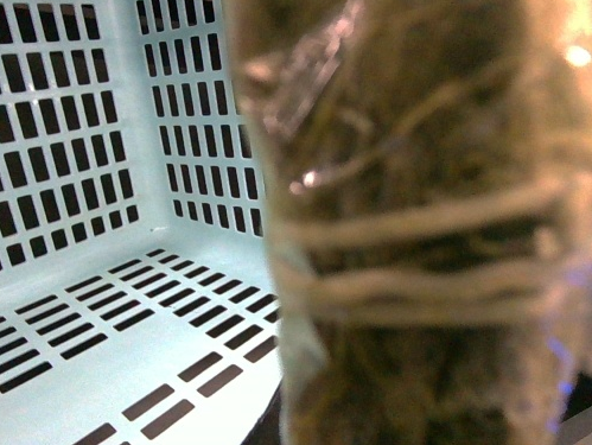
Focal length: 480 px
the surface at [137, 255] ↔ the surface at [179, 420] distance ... 0.15 metres.
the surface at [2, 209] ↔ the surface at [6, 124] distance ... 0.05 metres.
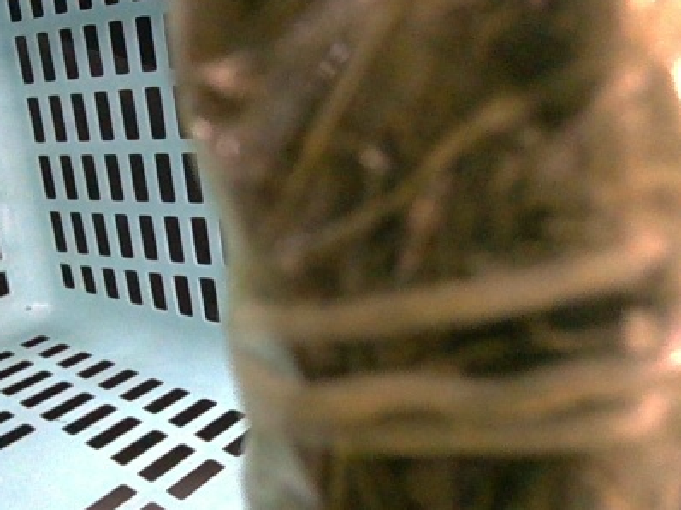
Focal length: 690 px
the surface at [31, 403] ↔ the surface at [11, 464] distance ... 0.04 metres.
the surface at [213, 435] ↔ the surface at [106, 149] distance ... 0.14 metres.
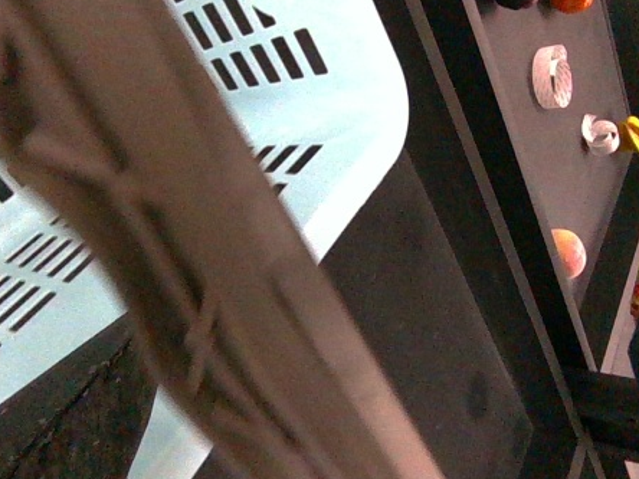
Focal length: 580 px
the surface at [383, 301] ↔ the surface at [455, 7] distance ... 0.33 metres.
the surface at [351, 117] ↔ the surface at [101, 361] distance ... 0.22 metres.
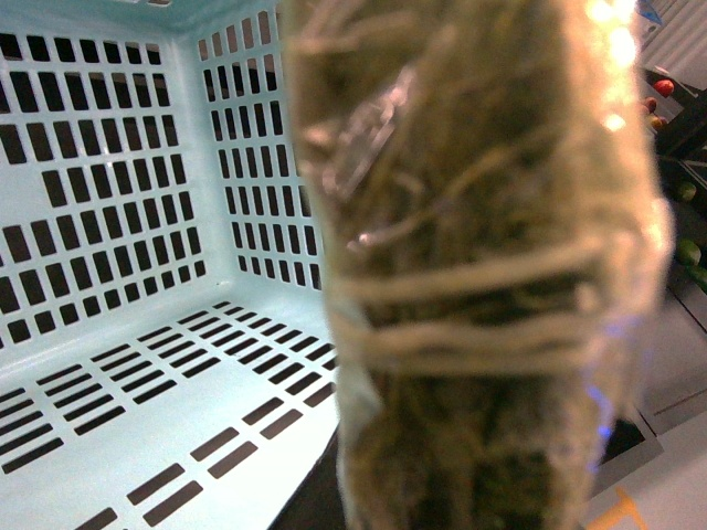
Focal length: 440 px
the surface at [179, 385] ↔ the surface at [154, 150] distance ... 0.16 metres.
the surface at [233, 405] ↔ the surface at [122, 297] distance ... 0.13 metres.
